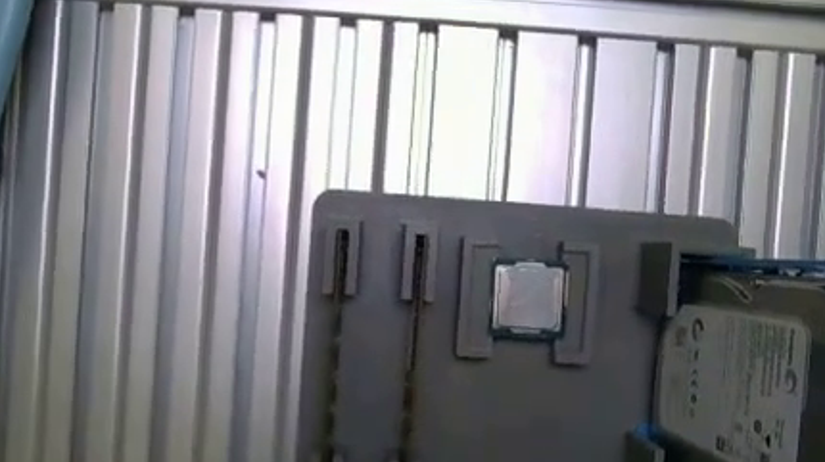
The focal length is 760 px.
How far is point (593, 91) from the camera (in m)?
0.373
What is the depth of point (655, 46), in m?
0.373
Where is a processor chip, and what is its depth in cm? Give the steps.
Position in the image: (532, 286)
Endpoints: (527, 338), (531, 262)
Size in the image = sqrt((531 - 527)**2 + (338 - 262)**2) = 76 px
True size ~ 3.6 cm
Distance from the camera = focal length * true size / size in the image = 760 * 3.6 / 76 = 36.0 cm
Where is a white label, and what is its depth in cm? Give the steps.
Position in the image: (731, 369)
Endpoints: (721, 458), (740, 313)
Size in the image = sqrt((740 - 721)**2 + (458 - 313)**2) = 146 px
True size ~ 5.8 cm
Distance from the camera = focal length * true size / size in the image = 760 * 5.8 / 146 = 30.2 cm
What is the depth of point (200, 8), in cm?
37.3
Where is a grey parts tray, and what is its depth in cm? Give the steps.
Position in the image: (518, 392)
Endpoints: (303, 374), (652, 398)
Size in the image = sqrt((652 - 303)**2 + (398 - 374)**2) = 350 px
True size ~ 17.0 cm
Distance from the camera = focal length * true size / size in the image = 760 * 17.0 / 350 = 36.9 cm
